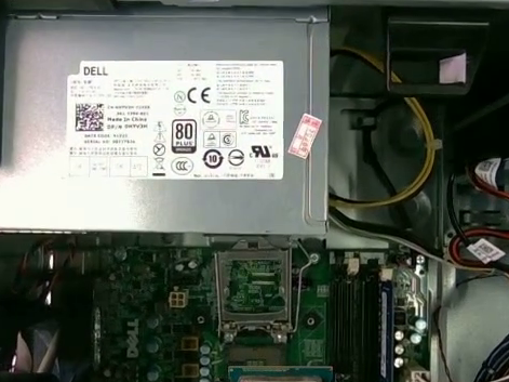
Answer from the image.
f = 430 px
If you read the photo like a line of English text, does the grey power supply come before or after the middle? before
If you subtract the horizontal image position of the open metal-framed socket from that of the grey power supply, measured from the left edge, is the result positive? no
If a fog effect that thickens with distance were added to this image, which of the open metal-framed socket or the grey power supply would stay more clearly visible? the grey power supply
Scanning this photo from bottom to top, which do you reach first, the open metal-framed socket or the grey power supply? the open metal-framed socket
